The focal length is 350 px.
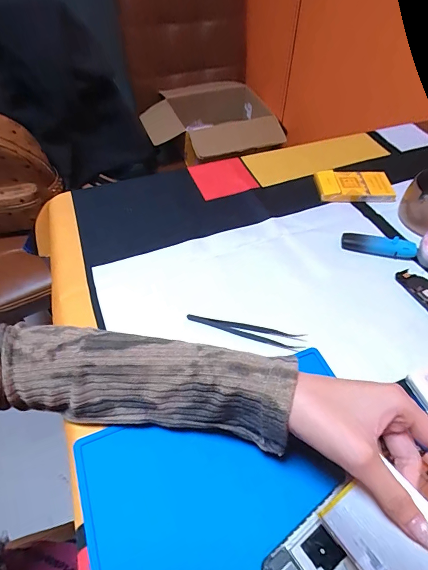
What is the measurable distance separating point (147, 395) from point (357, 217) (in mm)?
351

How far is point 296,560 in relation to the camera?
230 millimetres

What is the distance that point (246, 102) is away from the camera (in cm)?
113.3

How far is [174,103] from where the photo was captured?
102.7cm

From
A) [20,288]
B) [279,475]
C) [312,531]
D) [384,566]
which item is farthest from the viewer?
[20,288]

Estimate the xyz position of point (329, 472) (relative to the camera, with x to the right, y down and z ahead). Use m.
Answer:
(0.086, 0.140, 0.259)

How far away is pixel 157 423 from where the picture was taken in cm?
27.8

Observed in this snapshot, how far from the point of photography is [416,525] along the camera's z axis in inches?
7.78

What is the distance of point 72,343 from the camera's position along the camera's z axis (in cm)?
27.0

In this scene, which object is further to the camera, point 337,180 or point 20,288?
point 20,288

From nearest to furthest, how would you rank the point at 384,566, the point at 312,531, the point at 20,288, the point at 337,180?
the point at 384,566
the point at 312,531
the point at 337,180
the point at 20,288

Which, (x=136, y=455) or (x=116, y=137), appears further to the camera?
(x=116, y=137)

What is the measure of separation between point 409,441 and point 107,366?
218 millimetres

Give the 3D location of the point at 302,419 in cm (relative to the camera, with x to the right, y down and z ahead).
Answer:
(5.5, 8.3, 21.4)

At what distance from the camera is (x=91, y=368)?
263 mm

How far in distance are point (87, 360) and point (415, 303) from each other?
1.088ft

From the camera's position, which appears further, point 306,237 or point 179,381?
point 306,237

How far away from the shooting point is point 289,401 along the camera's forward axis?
21.7 centimetres

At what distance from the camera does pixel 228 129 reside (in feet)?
3.26

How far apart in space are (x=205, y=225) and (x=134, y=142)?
78.4 centimetres

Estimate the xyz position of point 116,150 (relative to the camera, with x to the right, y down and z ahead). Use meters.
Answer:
(-0.288, -0.398, 1.022)

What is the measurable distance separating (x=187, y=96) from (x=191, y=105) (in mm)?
25

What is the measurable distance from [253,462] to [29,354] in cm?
19.5
